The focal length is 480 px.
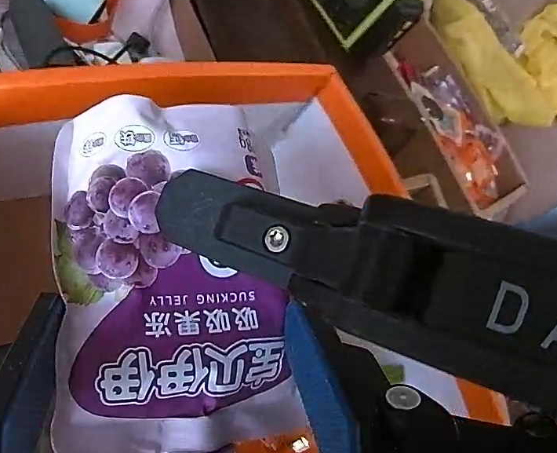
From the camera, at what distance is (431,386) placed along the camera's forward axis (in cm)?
20.7

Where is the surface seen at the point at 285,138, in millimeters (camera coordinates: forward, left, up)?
(246, -4, 45)

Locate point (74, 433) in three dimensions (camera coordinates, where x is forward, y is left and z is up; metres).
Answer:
(0.099, 0.045, -0.050)

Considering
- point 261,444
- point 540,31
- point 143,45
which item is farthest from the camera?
point 540,31

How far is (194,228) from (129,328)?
0.03 metres

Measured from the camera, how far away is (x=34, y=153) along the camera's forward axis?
0.16 metres

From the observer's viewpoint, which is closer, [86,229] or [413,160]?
[86,229]

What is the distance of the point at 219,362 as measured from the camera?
112mm

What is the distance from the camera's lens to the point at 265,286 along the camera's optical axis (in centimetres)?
12.3

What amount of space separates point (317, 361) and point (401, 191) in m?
0.13

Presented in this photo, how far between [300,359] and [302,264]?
3.1 cm

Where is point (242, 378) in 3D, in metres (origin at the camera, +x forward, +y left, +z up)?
(0.114, 0.008, -0.037)

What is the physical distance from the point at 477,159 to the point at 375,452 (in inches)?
26.96

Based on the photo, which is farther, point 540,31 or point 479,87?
point 540,31

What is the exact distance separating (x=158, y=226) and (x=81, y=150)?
3.0 centimetres

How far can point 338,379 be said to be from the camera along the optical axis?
0.09 metres

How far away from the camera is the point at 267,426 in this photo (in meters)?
0.12

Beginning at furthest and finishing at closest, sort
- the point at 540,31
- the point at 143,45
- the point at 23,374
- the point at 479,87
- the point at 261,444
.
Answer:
the point at 540,31, the point at 479,87, the point at 143,45, the point at 261,444, the point at 23,374

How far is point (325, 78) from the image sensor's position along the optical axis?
215mm

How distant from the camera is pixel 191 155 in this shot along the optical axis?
0.406ft

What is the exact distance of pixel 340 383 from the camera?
0.09m

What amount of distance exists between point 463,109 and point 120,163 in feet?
2.37
